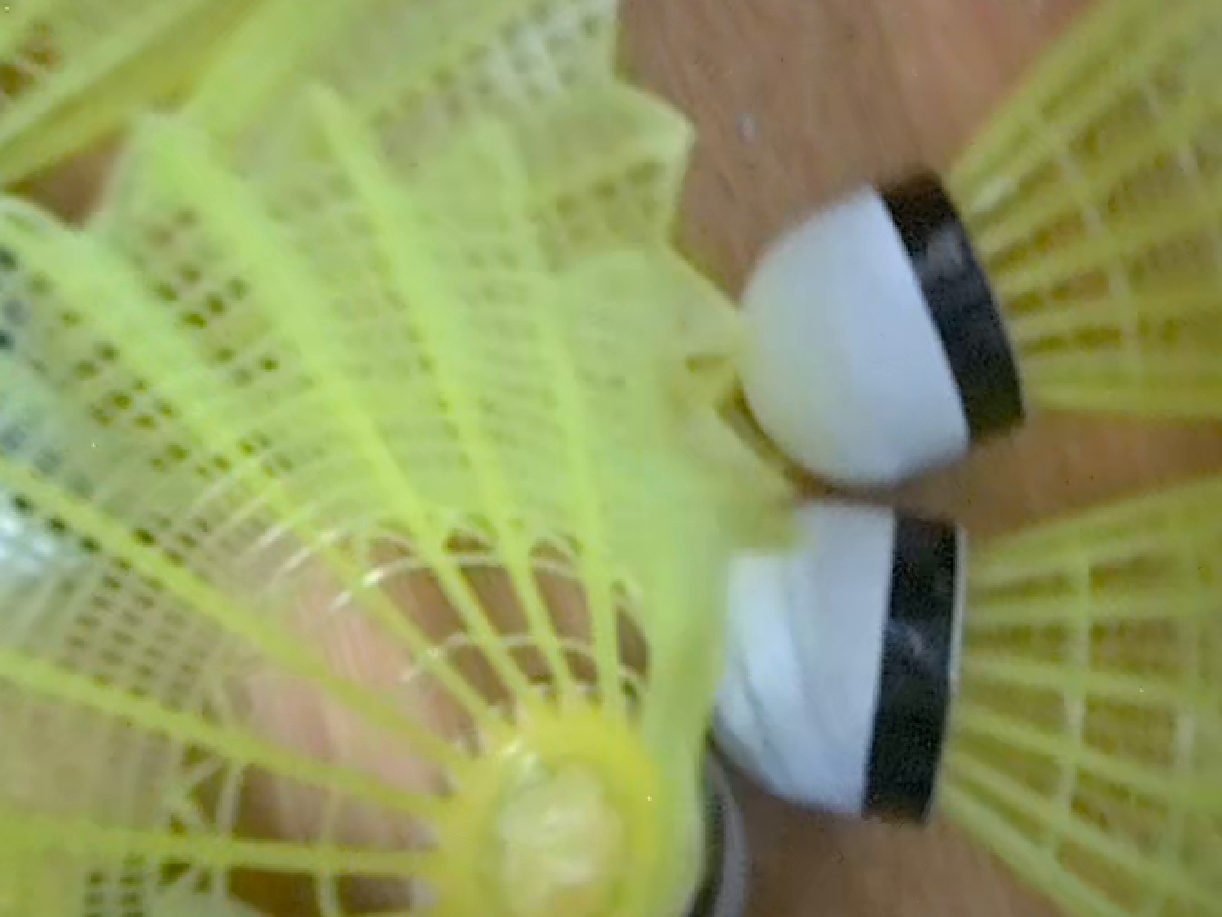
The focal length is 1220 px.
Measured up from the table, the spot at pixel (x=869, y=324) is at 2 centimeters.
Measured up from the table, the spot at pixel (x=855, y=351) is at 2 centimeters.
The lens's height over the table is 13 centimeters.
